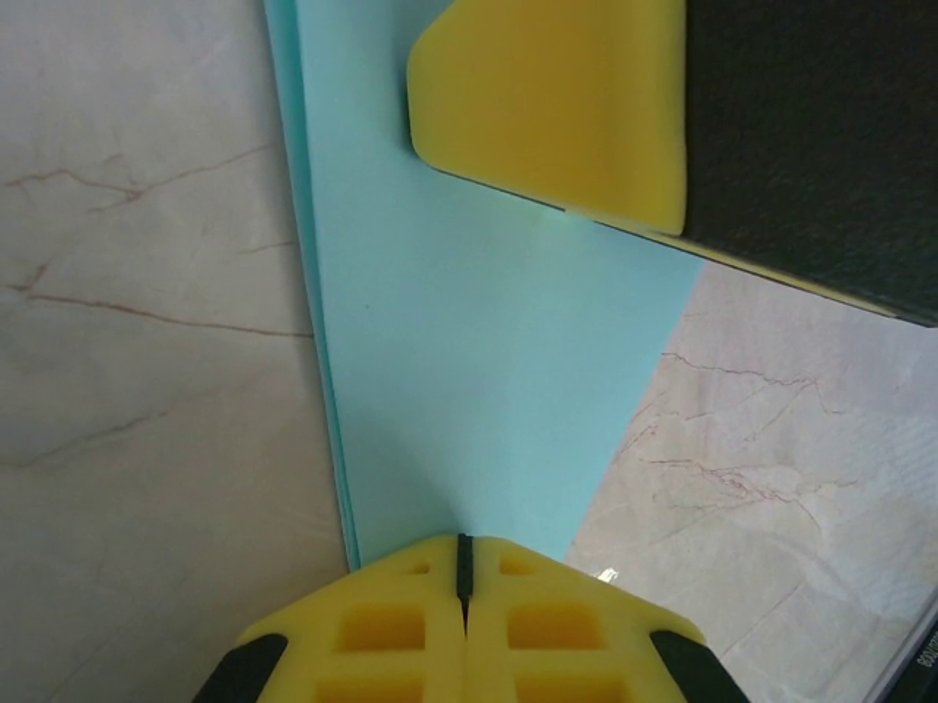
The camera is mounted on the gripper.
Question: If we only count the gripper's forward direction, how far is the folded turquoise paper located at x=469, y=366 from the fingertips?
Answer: The folded turquoise paper located at x=469, y=366 is 0.5 in ahead.

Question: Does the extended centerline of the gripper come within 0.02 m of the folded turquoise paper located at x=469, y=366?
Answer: no

